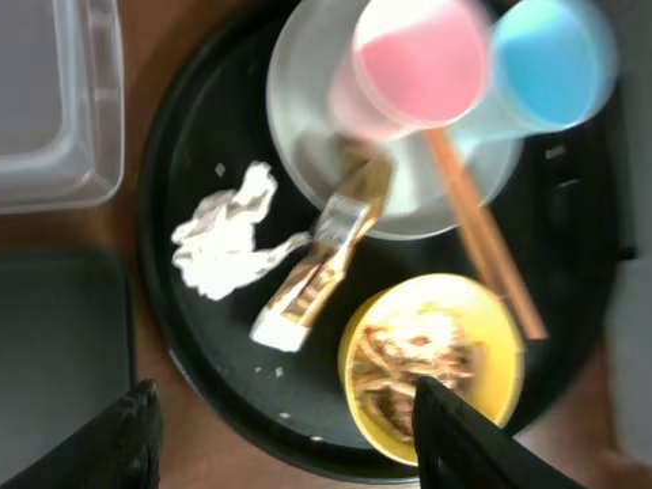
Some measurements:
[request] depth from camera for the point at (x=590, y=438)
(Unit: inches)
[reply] 15.0 inches
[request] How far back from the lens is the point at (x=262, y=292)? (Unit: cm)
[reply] 29.7 centimetres
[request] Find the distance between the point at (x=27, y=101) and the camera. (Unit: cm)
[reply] 25.5 centimetres
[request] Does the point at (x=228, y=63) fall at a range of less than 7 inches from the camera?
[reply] No
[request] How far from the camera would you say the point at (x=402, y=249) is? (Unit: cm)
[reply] 32.9 centimetres
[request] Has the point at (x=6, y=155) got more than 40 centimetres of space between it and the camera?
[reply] No
